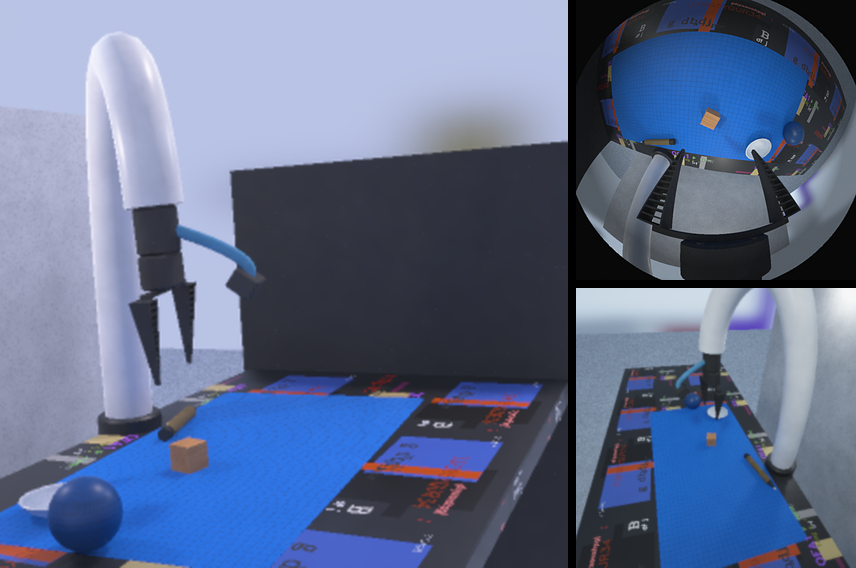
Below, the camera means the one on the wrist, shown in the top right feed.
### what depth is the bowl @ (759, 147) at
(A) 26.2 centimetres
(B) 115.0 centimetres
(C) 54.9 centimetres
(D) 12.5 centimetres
(A)

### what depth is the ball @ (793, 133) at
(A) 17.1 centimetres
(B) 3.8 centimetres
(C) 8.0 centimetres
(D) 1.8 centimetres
(A)

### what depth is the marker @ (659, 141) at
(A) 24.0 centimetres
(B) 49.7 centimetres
(A)

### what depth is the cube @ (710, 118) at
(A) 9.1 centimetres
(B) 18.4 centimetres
(B)

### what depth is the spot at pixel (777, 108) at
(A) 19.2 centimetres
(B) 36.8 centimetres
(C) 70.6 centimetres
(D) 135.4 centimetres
(A)

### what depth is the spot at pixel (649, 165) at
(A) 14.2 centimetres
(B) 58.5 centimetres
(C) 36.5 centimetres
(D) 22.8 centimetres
(D)

